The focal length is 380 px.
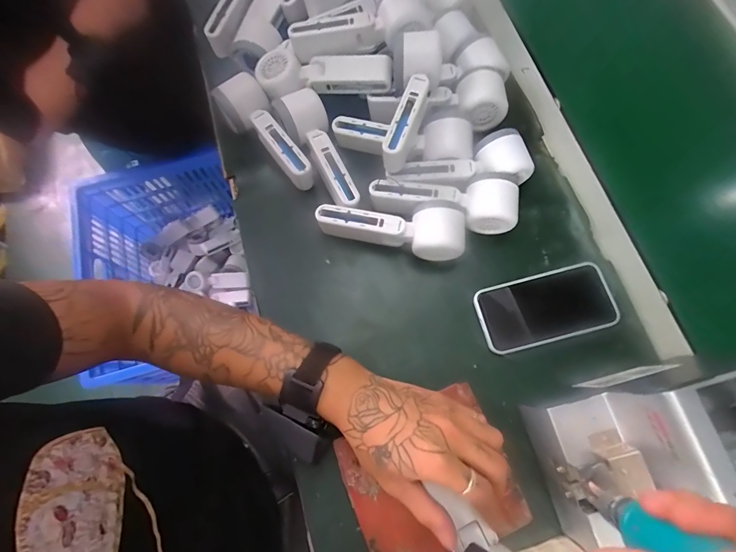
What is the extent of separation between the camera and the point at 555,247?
1.450ft

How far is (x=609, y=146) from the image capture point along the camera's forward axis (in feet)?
3.69

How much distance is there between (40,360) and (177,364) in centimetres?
9.7

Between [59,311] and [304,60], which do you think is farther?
[304,60]

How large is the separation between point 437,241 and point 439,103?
0.581 feet

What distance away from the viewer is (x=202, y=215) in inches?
37.87

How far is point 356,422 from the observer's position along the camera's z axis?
0.31 meters

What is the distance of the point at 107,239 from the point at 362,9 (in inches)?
30.62

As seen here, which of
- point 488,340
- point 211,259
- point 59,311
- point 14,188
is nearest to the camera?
point 59,311

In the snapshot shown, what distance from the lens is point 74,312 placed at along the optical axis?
29.8cm

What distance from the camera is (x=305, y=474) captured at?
0.38m

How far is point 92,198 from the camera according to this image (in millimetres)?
827

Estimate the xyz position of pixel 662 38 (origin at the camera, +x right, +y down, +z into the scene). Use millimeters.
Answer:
(729, -588, 929)

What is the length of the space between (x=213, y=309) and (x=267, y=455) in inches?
11.05

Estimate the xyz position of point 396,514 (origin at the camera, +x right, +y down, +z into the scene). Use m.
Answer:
(0.026, 0.214, 0.337)

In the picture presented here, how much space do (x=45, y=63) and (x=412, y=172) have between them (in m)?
0.47

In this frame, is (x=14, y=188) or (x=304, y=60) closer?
(x=304, y=60)

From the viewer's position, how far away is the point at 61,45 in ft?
1.55

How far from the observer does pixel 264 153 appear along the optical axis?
0.48 m

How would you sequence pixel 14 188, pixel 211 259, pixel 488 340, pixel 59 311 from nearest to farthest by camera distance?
pixel 59 311 < pixel 488 340 < pixel 211 259 < pixel 14 188

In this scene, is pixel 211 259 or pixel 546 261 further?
pixel 211 259

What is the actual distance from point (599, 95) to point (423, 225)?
0.96 metres

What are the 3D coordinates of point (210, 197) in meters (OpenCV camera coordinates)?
(-0.395, -0.198, 0.940)
